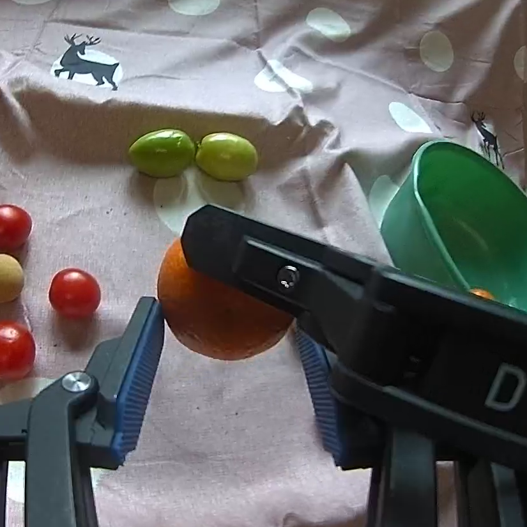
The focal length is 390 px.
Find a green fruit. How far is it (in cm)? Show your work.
Pixel: (161, 153)
Edges: (129, 153), (194, 153)
Apparent size = 194 - 129 = 65 px
Physical size ~ 4.6 cm
Distance = focal length * physical size / apparent size = 390 * 4.6 / 65 = 27.6 cm
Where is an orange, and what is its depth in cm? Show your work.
Pixel: (218, 320)
Edges: (158, 276), (265, 349)
Apparent size = sqrt((265 - 158)**2 + (349 - 276)**2) = 130 px
Physical size ~ 3.9 cm
Distance = focal length * physical size / apparent size = 390 * 3.9 / 130 = 11.7 cm
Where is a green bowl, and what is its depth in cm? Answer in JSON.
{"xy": [458, 225], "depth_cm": 35.1}
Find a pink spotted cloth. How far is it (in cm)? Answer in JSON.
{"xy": [225, 0], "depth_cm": 44.6}
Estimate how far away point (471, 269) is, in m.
0.33
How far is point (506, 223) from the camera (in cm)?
32.9
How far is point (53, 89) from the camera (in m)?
0.25
